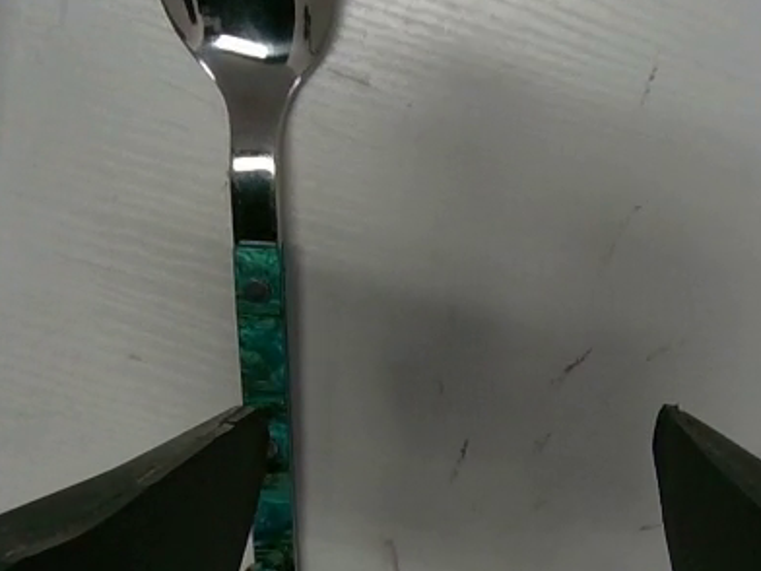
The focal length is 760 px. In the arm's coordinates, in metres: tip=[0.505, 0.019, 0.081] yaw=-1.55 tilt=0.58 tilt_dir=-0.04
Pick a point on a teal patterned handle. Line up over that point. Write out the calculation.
Teal patterned handle: pixel (255, 261)
Going straight down, the gripper lands at: (460, 328)
Offset right in the picture ≈ -0.053 m
Offset up in the picture ≈ 0.021 m
Picture right, in the arm's axes = (cos(yaw), sin(yaw)) = (cos(-1.55), sin(-1.55)) = (0.021, -1.000)
Picture up, in the arm's axes = (-sin(yaw), cos(yaw)) = (1.000, 0.021)
Move = offset right * picture right + offset up * picture up = -0.053 * (0.021, -1.000) + 0.021 * (1.000, 0.021) = (0.020, 0.053) m
Target = tip + move = (0.505, 0.019) + (0.020, 0.053) = (0.525, 0.072) m
Distance to move = sqrt(0.020^2 + 0.053^2) = 0.057 m
Lined up to begin with (within 0.02 m)? 0.057 >= 0.02, so no
